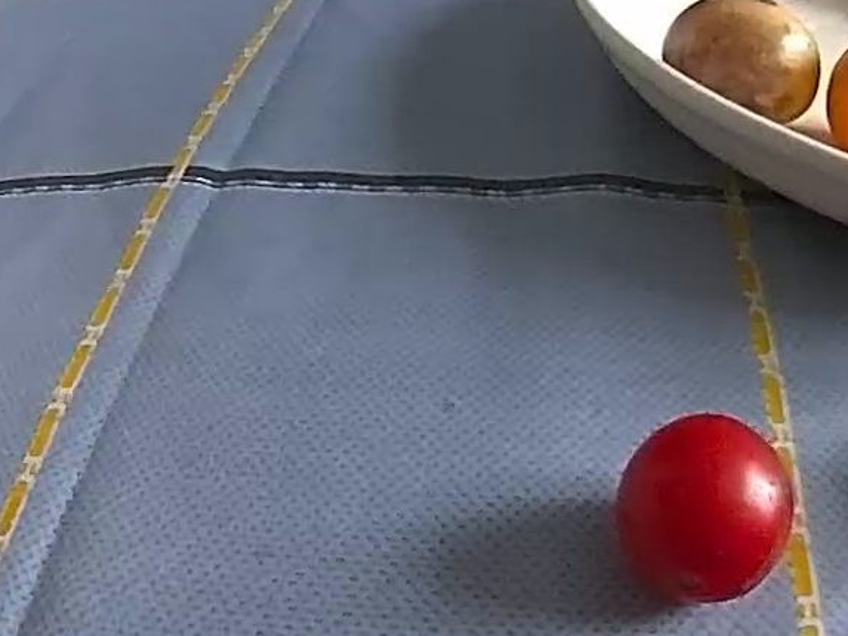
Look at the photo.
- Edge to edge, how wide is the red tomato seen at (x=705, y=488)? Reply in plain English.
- Width-wise, the red tomato seen at (x=705, y=488) comes in at 3.0 cm.
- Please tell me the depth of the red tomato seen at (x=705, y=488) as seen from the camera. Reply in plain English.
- The z-distance from the camera to the red tomato seen at (x=705, y=488) is 14.6 cm.
